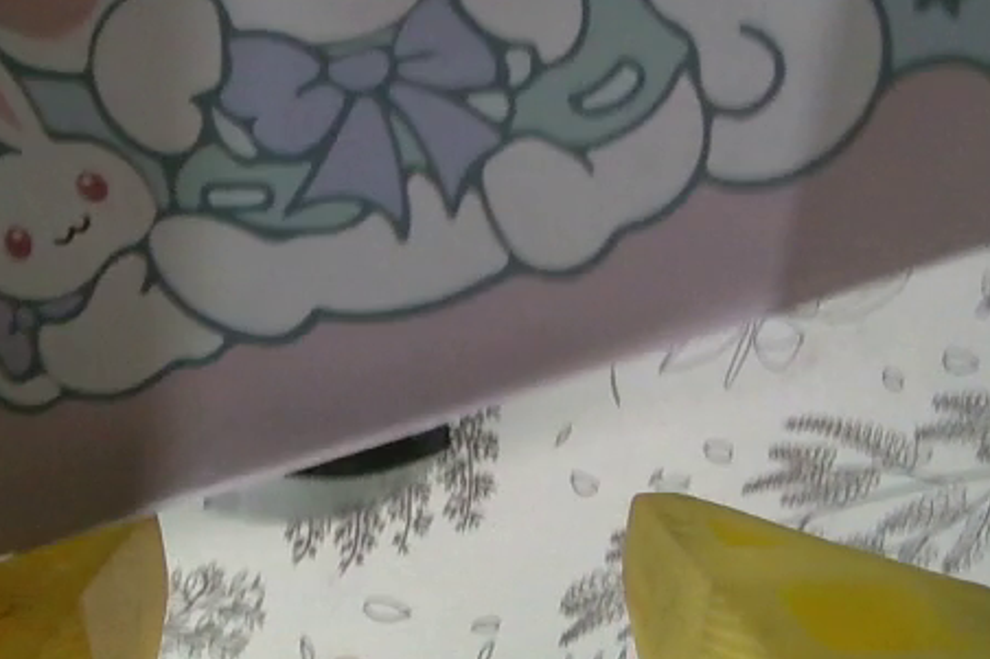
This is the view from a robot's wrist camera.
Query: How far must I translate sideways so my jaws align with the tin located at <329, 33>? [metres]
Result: Left by 0.005m
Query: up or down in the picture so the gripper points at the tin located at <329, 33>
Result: Up
